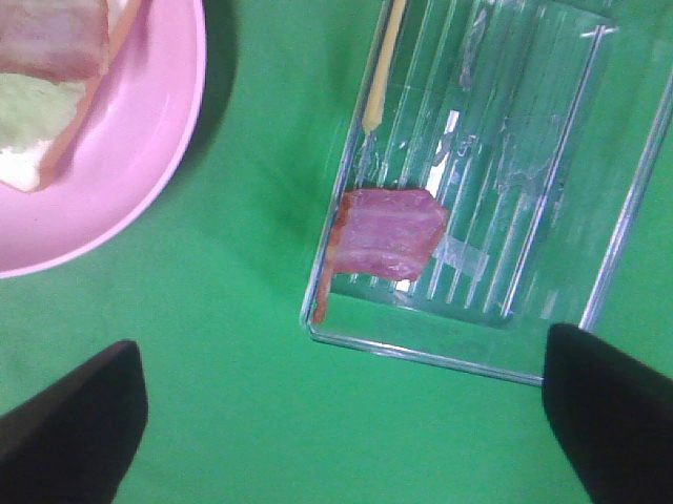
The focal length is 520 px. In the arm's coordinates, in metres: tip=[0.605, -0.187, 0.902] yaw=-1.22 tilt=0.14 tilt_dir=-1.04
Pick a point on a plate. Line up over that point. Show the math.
Plate: at (127, 151)
Going straight down, the gripper lands at: (287, 192)
Offset right in the image ≈ -0.074 m
Offset up in the image ≈ 0.022 m
Image right, in the arm's axes = (cos(yaw), sin(yaw)) = (cos(-1.22), sin(-1.22)) = (0.344, -0.939)
Image up, in the arm's axes = (-sin(yaw), cos(yaw)) = (0.939, 0.344)
Move = offset right * image right + offset up * image up = -0.074 * (0.344, -0.939) + 0.022 * (0.939, 0.344) = (-0.005, 0.077) m
Goal = tip + move = (0.605, -0.187) + (-0.005, 0.077) = (0.600, -0.110) m
Length of the move = sqrt((-0.005)^2 + 0.077^2) = 0.077 m
Lined up already (within 0.02 m)? 0.077 >= 0.02, so no
